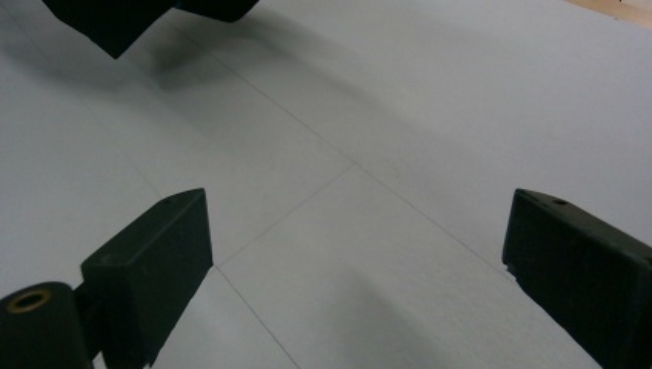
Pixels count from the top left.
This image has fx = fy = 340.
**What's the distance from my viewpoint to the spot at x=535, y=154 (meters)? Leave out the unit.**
0.208

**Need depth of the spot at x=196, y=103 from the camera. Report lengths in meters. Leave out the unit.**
0.226

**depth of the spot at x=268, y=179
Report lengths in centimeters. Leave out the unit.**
19.2

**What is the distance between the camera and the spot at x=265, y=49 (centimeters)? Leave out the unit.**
26.6

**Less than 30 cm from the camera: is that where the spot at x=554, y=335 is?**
yes

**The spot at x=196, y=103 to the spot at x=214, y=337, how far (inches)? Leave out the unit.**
6.0

